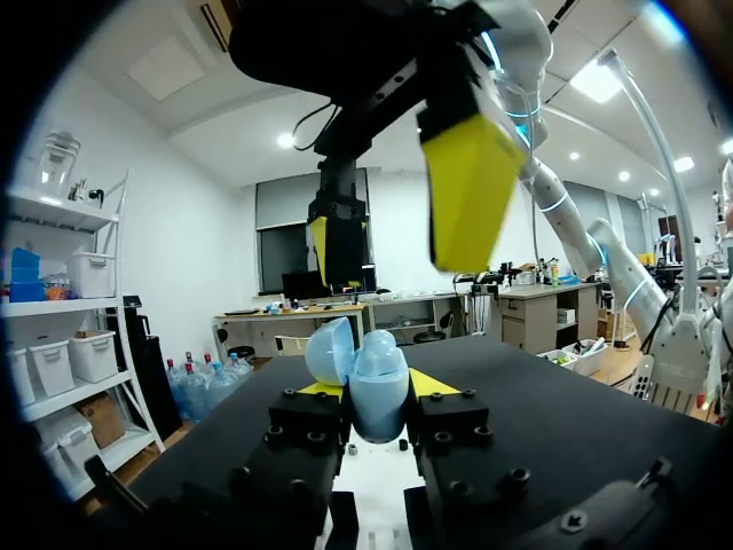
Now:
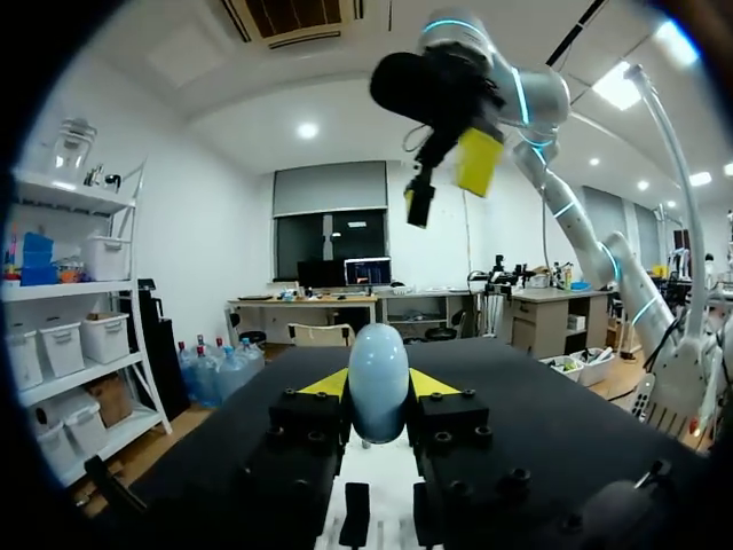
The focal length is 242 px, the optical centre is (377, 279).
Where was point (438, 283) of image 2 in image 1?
[424, 288]
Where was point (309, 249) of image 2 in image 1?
[293, 260]
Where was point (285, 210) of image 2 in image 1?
[268, 222]
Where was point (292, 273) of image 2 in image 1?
[277, 285]
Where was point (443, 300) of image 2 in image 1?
[430, 304]
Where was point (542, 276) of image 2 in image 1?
[528, 273]
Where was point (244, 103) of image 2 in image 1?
[223, 115]
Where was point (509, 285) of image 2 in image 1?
[495, 285]
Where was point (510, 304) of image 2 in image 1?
[497, 303]
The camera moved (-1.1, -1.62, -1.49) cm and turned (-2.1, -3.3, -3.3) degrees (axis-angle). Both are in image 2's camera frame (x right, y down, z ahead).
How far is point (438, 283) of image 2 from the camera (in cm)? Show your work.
In image 1: (424, 288)
Lens distortion: small
Corrected for the turn = (424, 288) rotated by (2.1, 3.3, 3.3) degrees = (438, 282)
Shift in y = 282 - 283 = -1 px, too small to triangulate
Depth by eye ~ 290.3 cm
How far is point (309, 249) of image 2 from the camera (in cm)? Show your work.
In image 1: (293, 260)
Lens distortion: small
Corrected for the turn = (293, 260) rotated by (2.1, 3.3, 3.3) degrees = (309, 247)
Shift in y = 247 - 249 = -2 px, too small to triangulate
Depth by eye ~ 311.2 cm
